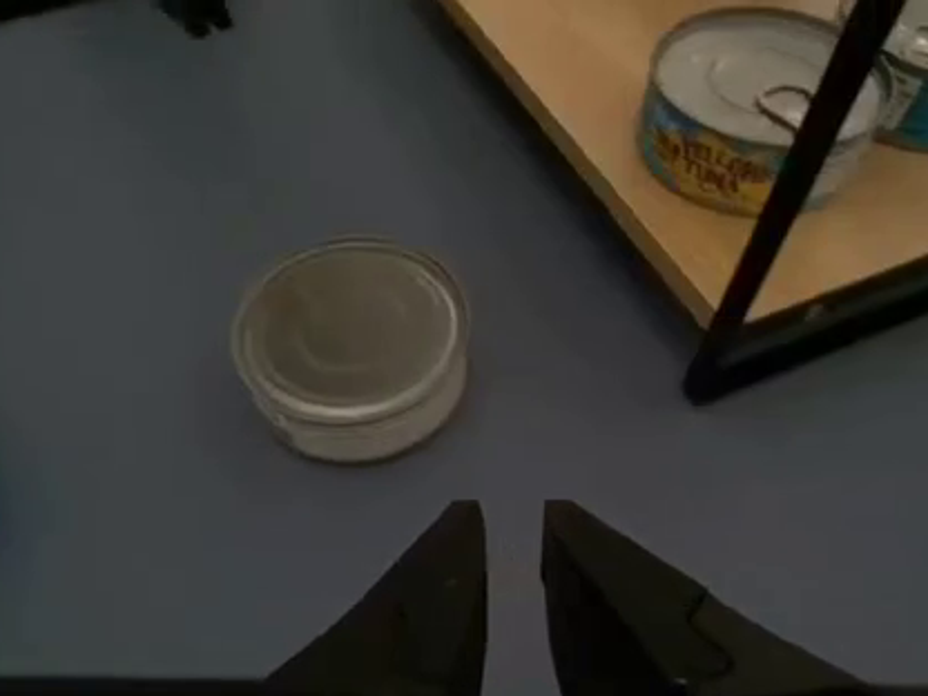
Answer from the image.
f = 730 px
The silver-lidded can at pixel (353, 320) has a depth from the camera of 0.262 m.
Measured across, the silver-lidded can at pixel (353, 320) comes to 0.082 m.
